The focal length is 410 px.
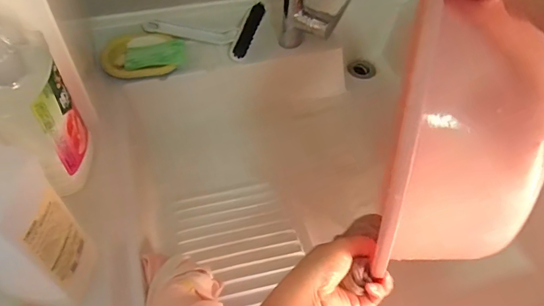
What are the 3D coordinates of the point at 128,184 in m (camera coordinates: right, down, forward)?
(-0.216, 0.048, 0.613)

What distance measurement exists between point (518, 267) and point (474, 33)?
0.422m

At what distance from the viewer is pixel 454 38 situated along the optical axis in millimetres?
359

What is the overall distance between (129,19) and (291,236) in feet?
1.563

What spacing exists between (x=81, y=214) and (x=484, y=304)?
0.589m

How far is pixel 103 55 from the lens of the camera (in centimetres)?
69.6

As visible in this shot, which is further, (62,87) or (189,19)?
(189,19)

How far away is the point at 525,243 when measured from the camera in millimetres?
619

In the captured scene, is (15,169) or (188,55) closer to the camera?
(15,169)

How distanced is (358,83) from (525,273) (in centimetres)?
49.1

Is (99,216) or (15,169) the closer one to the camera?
(15,169)

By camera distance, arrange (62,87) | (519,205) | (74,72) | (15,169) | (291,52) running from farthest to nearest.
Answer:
(291,52) > (74,72) > (62,87) > (519,205) > (15,169)

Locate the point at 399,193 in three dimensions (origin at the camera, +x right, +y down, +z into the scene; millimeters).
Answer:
(106, 34, 344)

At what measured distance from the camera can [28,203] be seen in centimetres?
35.3

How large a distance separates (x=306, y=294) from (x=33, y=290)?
0.306m

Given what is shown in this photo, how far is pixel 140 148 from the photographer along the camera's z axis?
2.156ft

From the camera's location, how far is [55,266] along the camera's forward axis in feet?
1.330

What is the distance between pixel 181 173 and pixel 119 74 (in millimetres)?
201

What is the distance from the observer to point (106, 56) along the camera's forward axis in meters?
0.698

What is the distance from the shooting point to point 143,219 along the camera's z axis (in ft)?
1.971

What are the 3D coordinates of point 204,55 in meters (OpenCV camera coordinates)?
(-0.123, -0.177, 0.753)

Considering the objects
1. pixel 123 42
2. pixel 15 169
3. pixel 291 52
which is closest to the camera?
pixel 15 169

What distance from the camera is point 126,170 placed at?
0.622m
